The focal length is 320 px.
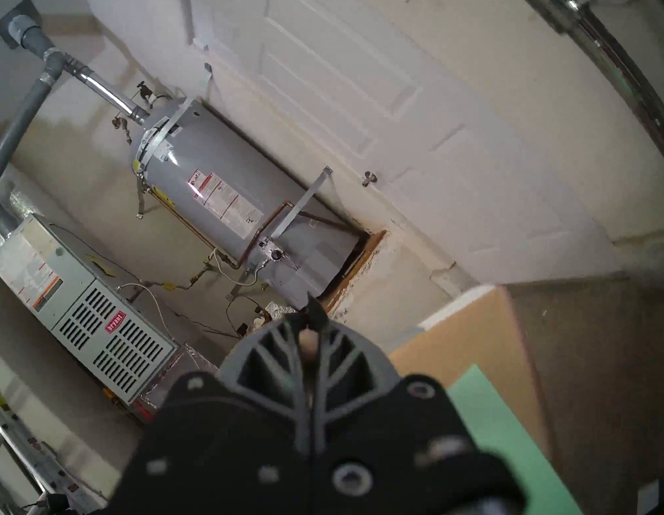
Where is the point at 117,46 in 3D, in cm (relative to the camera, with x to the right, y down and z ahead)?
(-169.0, -166.4, 208.3)

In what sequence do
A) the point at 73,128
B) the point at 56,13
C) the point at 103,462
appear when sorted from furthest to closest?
1. the point at 73,128
2. the point at 56,13
3. the point at 103,462

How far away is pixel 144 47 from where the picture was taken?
5.947ft

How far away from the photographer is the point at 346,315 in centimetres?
168.9

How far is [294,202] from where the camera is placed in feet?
6.011

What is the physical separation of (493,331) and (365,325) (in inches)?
55.82

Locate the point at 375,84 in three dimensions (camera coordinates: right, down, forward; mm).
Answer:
(159, -599, 1058)

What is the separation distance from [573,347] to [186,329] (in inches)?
75.30

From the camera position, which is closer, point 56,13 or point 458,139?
point 458,139

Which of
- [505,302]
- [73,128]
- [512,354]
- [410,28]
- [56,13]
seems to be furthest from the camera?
[73,128]

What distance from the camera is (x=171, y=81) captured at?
6.558 ft

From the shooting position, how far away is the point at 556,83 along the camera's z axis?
25.92 inches

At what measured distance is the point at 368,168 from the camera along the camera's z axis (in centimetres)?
151.3

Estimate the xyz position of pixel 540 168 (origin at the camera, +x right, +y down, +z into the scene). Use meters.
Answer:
(0.627, -0.257, 0.914)

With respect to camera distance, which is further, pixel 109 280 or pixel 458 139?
pixel 109 280

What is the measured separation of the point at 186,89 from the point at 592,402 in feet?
8.540

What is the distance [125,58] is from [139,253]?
1.594 metres

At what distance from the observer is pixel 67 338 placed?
130.7 cm

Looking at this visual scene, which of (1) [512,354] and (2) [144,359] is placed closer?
(1) [512,354]

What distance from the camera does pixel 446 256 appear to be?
171.3 centimetres

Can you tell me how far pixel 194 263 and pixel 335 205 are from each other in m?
1.073

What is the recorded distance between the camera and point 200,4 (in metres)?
1.213

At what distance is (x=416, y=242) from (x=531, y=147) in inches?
35.80
